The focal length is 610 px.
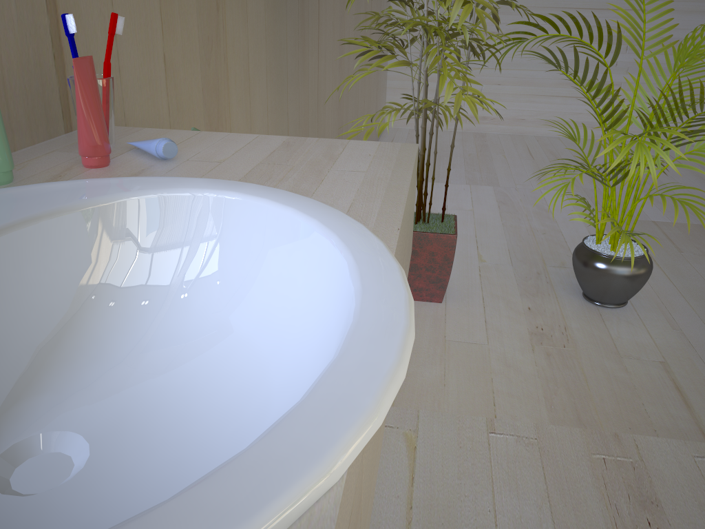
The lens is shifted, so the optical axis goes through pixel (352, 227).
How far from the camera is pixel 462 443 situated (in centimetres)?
144

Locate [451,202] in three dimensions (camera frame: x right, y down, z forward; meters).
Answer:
(0.51, -0.13, 3.15)

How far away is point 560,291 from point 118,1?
1.76 meters

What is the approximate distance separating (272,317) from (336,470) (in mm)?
300

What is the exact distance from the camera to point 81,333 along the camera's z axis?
0.59 m

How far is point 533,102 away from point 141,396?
5886 mm

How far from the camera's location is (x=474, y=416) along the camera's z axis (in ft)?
5.04

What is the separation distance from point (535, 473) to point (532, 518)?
132 millimetres

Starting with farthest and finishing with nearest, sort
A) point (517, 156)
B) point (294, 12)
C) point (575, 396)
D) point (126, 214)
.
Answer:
point (517, 156), point (294, 12), point (575, 396), point (126, 214)

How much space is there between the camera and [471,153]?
5.28 metres

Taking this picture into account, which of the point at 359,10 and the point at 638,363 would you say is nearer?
the point at 638,363

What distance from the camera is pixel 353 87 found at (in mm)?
3851

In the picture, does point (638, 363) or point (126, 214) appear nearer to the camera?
point (126, 214)

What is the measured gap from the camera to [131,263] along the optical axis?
63 cm

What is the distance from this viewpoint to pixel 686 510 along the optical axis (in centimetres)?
127

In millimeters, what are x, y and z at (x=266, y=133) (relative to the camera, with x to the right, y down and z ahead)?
(-282, -311, 2002)

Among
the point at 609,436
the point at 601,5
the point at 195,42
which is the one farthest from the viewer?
the point at 601,5

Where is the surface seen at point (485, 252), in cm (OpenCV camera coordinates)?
(55, 10, 253)

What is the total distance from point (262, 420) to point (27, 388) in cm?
23

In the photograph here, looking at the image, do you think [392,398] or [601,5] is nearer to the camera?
[392,398]

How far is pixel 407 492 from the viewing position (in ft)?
4.25

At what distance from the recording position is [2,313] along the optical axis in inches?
20.9

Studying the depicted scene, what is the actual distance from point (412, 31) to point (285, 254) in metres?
1.63
